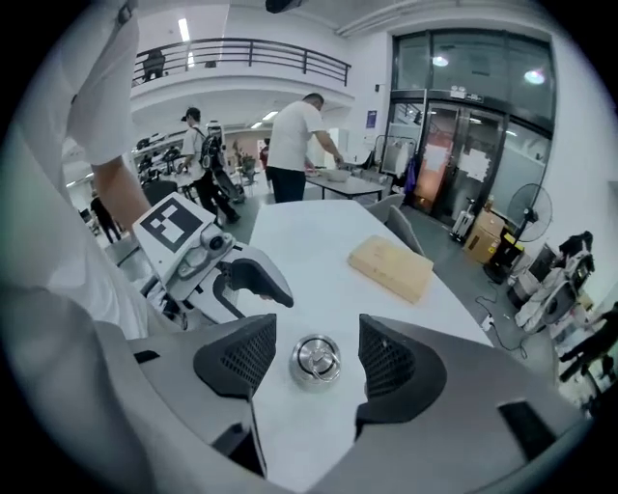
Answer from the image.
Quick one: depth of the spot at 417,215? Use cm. About 279.7cm from the camera.
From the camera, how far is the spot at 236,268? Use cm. Depth: 18.0cm.
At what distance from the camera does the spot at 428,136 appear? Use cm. Approximately 214.5cm.
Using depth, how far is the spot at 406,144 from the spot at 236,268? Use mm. The distance is about 3947mm.
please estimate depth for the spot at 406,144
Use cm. That's 256.4cm.
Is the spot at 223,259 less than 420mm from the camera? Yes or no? yes
